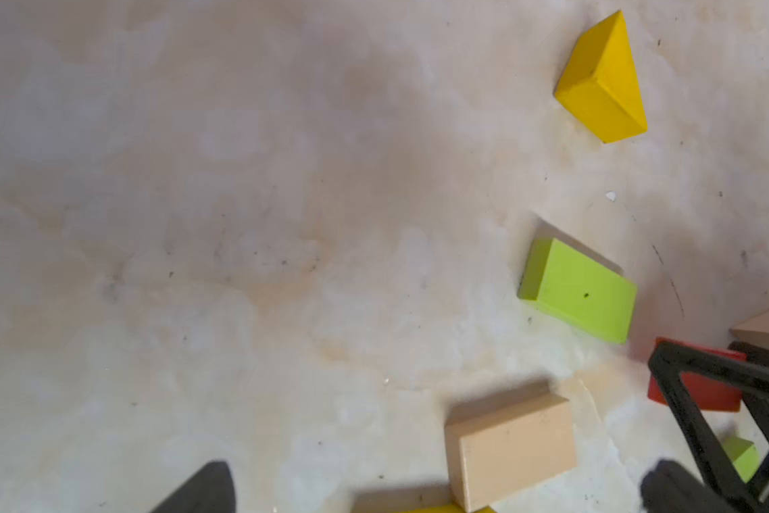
Is the lime green block near column 573, row 286 left or right of the gripper, and by how much? I need it in cm.
Answer:
right: 6.4
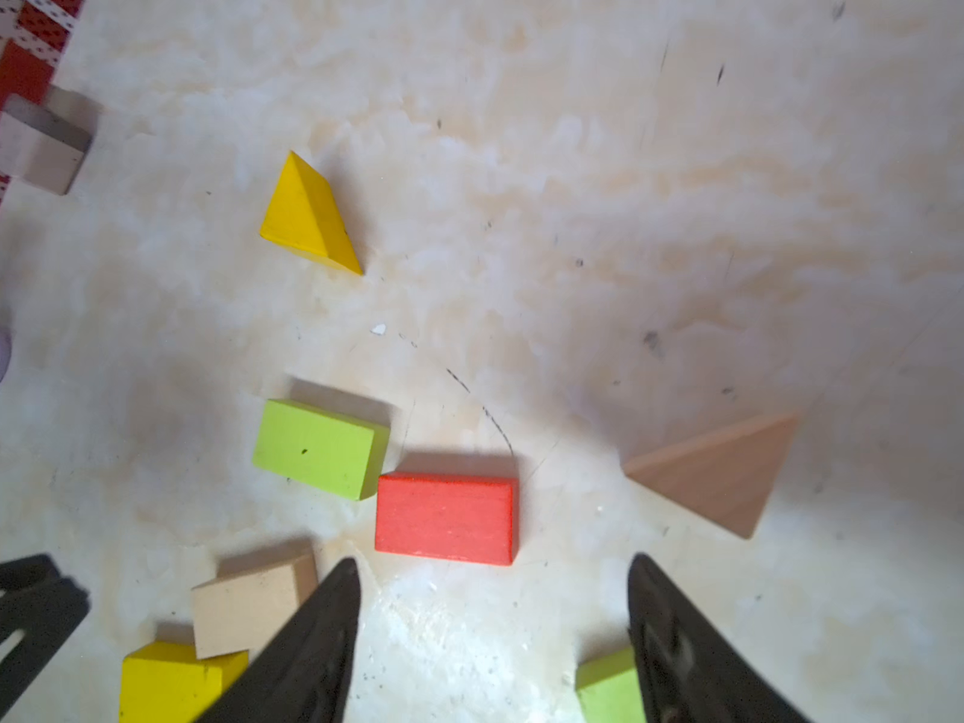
Is the lime green block near column 322, row 447 left or right of the gripper, and by how much? I need it in cm.
Answer:
left: 7.3
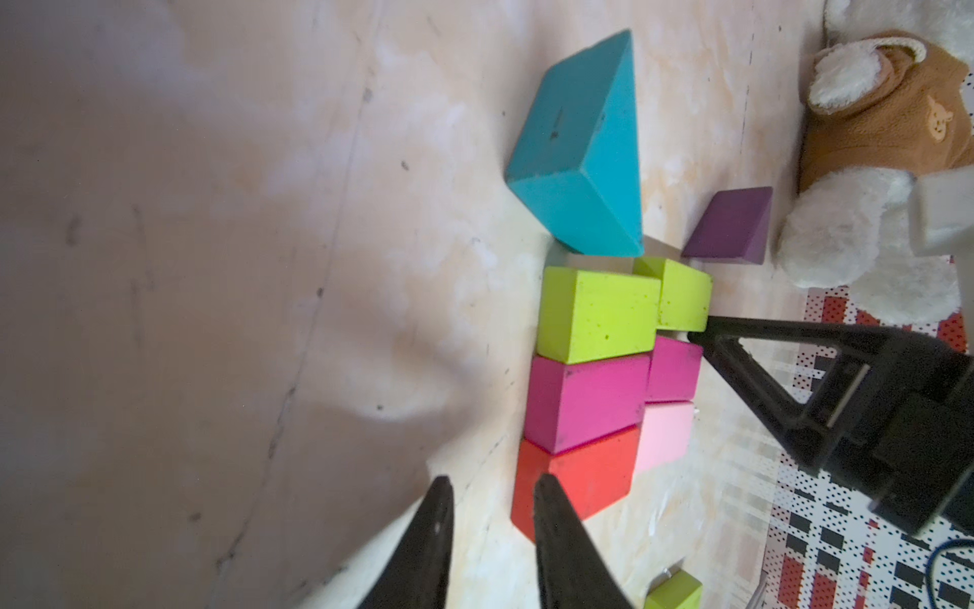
Is the red block near column 593, row 468 left or right of the gripper, and by how much? I need it in cm.
Answer:
right: 3.8
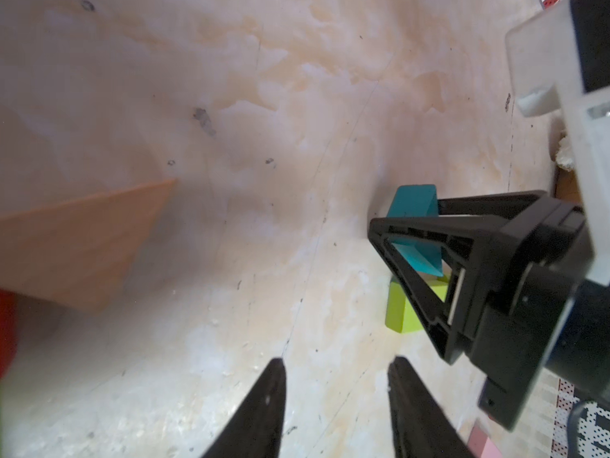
Is the tan triangle near column 57, row 253 left or right of the gripper, and by how much? I need it in cm.
Answer:
left: 6.9
